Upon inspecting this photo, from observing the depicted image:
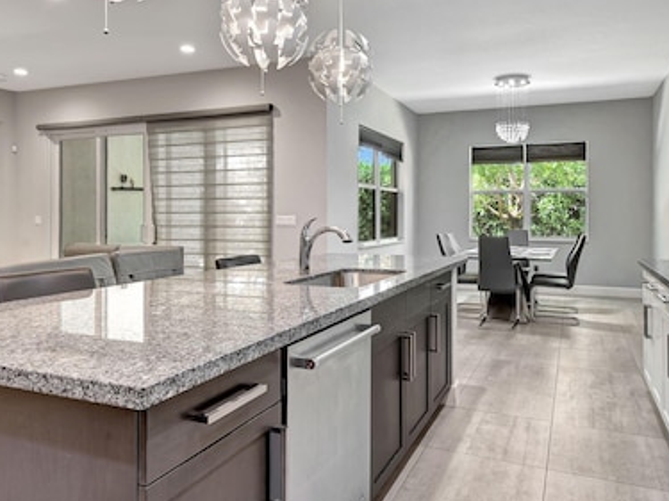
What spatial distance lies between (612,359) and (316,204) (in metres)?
3.04

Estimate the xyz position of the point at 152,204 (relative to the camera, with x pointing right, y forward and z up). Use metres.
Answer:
(-2.06, 6.17, 0.55)

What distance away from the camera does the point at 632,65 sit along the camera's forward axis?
201 inches

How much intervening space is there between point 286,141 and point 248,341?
4379 mm

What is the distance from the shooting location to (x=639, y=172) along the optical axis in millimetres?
6812

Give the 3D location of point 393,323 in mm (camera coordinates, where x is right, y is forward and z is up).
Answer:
(252, 2188, -298)

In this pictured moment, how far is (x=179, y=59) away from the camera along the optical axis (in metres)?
5.33

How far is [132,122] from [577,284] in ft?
20.5

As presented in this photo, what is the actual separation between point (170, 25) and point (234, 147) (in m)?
1.62

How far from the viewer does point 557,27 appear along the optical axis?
4.07 metres

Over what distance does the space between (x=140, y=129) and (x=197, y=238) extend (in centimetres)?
152

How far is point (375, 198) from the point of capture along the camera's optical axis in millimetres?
6911

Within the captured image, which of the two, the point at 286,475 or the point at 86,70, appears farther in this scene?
the point at 86,70

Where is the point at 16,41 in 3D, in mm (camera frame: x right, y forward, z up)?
(-2843, 4826, 1897)

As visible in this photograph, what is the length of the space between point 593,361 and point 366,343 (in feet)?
10.1

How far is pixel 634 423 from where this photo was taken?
292 cm

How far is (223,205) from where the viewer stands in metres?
5.86

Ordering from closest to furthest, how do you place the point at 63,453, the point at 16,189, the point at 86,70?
the point at 63,453
the point at 86,70
the point at 16,189

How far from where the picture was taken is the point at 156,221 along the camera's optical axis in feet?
20.3

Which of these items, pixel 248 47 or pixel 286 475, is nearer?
pixel 286 475

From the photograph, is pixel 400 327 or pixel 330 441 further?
pixel 400 327

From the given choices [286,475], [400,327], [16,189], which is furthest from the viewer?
[16,189]

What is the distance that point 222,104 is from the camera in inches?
223
